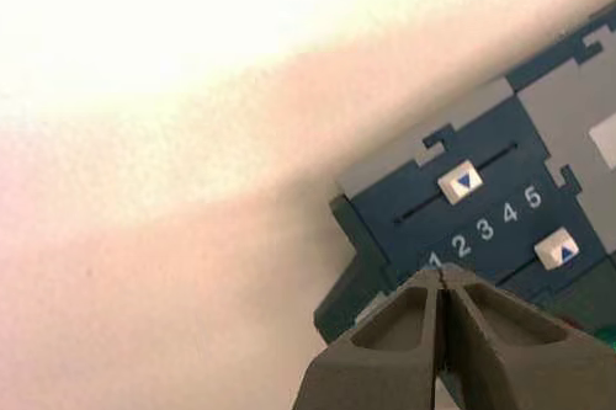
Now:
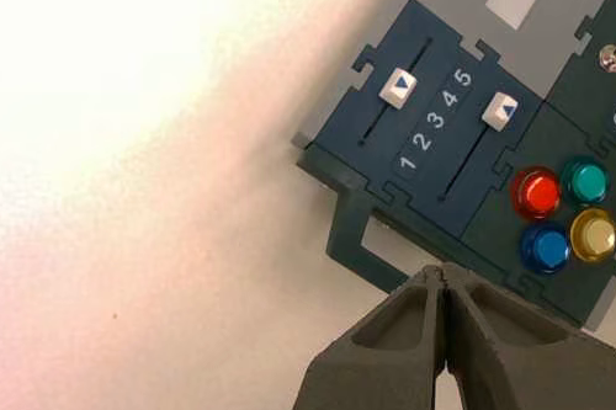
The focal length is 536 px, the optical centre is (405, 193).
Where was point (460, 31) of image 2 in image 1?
[549, 148]
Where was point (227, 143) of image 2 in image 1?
[272, 152]
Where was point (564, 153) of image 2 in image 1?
[607, 319]
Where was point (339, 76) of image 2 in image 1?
[404, 143]
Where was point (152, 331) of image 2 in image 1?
[117, 304]
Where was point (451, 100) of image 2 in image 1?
[510, 215]
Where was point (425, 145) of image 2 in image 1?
[463, 252]
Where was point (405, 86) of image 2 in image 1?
[467, 185]
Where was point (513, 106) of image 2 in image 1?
[572, 251]
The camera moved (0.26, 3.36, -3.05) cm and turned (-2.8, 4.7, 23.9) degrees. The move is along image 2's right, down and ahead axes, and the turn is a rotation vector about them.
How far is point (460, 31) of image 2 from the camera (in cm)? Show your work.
In image 1: (549, 148)
Lens distortion: small
Without the rotation = (549, 148) rotated by (2.8, -4.7, -23.9) degrees = (469, 78)
Disparity in y = 78 - 31 = 47 px
Pixels from centre = 78 - 193 = -115 px
Depth = (focal length · move down - pixels from centre · move ahead) / disparity = (536 · 3.36 - (-115) · (-3.05)) / 47 = (1800.96 - 350.75) / 47 = 1450.21 / 47 = 30.9 cm
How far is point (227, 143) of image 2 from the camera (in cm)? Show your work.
In image 1: (272, 152)
Lens distortion: small
Without the rotation = (272, 152) rotated by (2.8, -4.7, -23.9) degrees = (214, 193)
Disparity in y = 193 - 143 = 50 px
Pixels from centre = 193 - 193 = 0 px
Depth = (focal length · move down - pixels from centre · move ahead) / disparity = (536 · 3.36 - 0 · (-3.05)) / 50 = (1800.96 - 0) / 50 = 1800.96 / 50 = 36.0 cm
